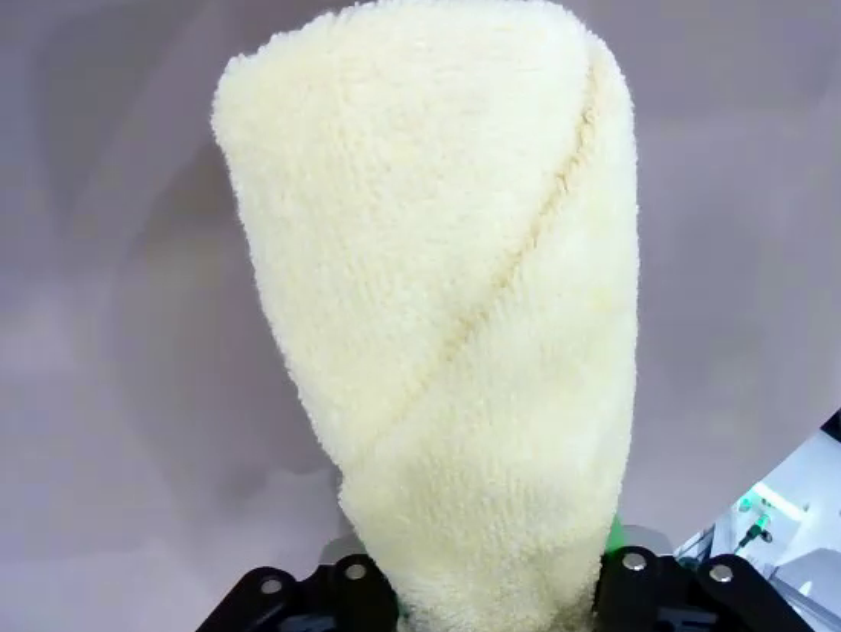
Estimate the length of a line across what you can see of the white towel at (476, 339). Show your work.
Actual size: about 5.4 cm
Opposite edges: (298, 389), (634, 296)
Size in the image = sqrt((634 - 298)^2 + (389 - 296)^2) = 349 px
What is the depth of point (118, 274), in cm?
11.0
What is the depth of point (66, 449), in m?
0.113
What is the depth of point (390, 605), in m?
0.093
